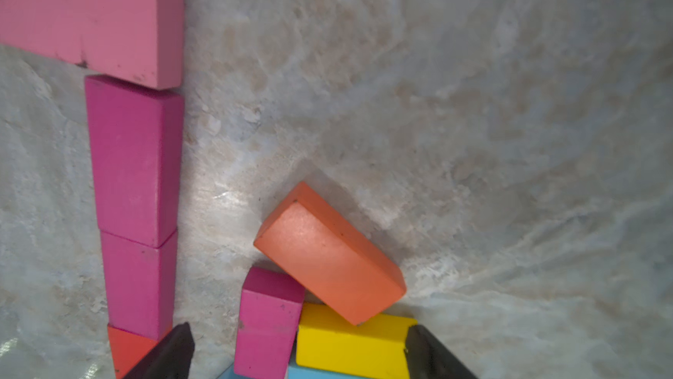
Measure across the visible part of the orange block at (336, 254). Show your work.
Actual span ≈ 3.2 cm
Endpoints: (307, 288), (358, 231)
Span in the image = sqrt((358 - 307)^2 + (288 - 231)^2) = 76 px
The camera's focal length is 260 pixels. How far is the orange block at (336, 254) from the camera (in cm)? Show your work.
Distance = focal length * actual span / span in the image = 260 * 3.2 / 76 = 10.9 cm
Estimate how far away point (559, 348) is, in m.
0.131
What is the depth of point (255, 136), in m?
0.104
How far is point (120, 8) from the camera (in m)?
0.078
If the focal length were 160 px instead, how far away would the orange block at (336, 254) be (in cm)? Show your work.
Distance = focal length * actual span / span in the image = 160 * 3.2 / 76 = 6.7 cm
